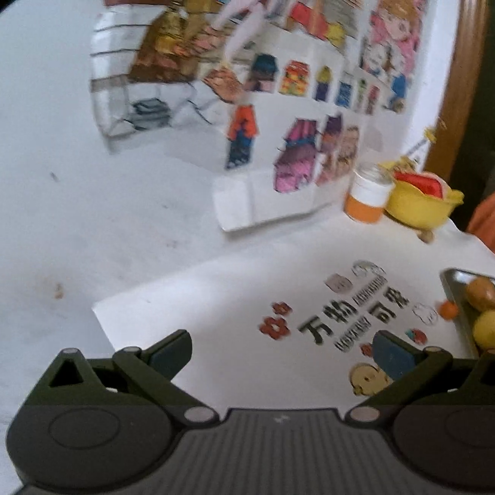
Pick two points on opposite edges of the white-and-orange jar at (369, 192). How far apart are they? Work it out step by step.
Physical size ≈ 7.9 cm
Endpoints: (349, 186), (388, 199)
Size in pixels = √((388 - 349)² + (199 - 186)²) = 41 px
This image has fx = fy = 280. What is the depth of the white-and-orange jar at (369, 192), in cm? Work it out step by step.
Distance = focal length × physical size / size in pixels = 280 × 7.9 / 41 = 54.0 cm
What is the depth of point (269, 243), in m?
0.418
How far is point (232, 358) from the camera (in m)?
0.253
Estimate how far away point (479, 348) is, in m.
0.290
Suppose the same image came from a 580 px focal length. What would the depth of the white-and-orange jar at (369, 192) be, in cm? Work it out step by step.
Distance = focal length × physical size / size in pixels = 580 × 7.9 / 41 = 111.8 cm
